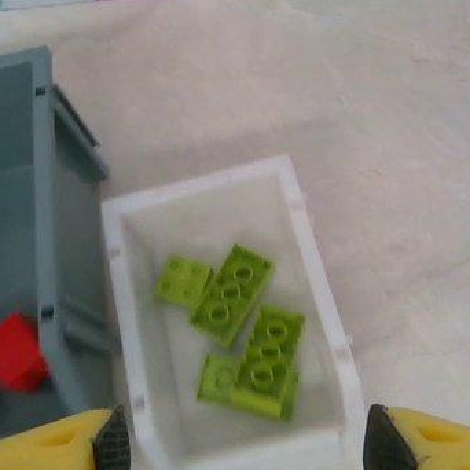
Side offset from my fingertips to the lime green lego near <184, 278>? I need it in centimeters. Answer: 3.9 left
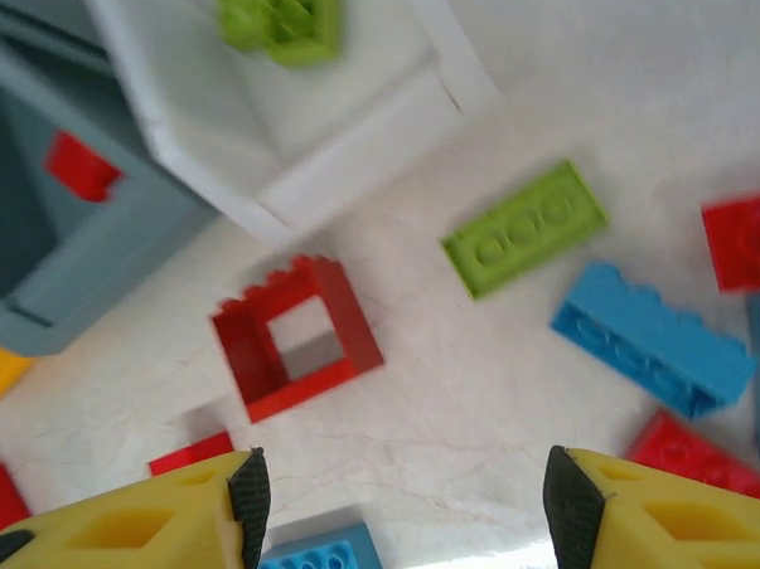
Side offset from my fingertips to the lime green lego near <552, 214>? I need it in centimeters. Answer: 6.2 right
